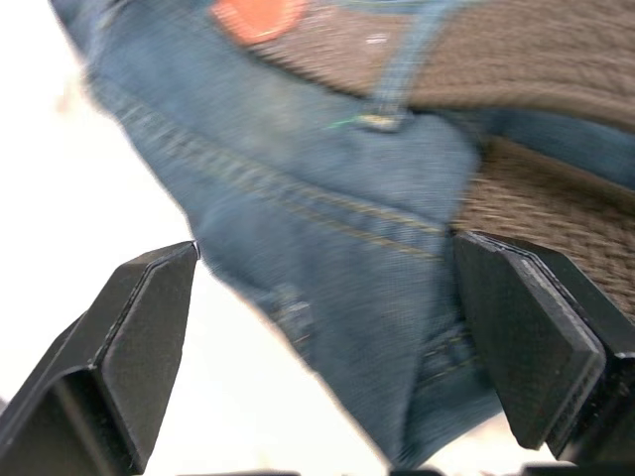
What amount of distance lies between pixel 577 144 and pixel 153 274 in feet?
0.331

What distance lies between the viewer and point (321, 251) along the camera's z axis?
12.0 centimetres

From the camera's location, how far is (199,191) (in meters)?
0.162

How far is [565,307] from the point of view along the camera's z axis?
6.4 cm

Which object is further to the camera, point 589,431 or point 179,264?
point 179,264

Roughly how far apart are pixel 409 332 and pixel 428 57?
0.076 meters

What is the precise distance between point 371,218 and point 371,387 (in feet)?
0.156

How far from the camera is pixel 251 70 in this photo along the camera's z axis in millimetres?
149

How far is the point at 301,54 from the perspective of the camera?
133 mm

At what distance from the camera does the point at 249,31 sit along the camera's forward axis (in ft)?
0.487

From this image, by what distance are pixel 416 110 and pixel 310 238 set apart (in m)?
0.049

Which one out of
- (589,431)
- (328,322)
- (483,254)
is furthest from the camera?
(328,322)

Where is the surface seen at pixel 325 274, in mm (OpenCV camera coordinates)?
(3, 12, 119)

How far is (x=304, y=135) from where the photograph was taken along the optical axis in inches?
5.07

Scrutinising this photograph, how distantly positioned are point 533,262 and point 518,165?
40 millimetres

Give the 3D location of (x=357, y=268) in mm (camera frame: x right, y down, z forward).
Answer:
(12, 9, 112)

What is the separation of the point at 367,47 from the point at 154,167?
0.371ft

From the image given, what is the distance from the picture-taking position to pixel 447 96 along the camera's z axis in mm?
102

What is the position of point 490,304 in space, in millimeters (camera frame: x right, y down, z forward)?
(37, 15, 83)

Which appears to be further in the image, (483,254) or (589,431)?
(483,254)

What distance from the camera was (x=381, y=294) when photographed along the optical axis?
107 mm

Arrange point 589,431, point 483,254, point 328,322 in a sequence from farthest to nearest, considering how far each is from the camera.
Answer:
point 328,322 → point 483,254 → point 589,431
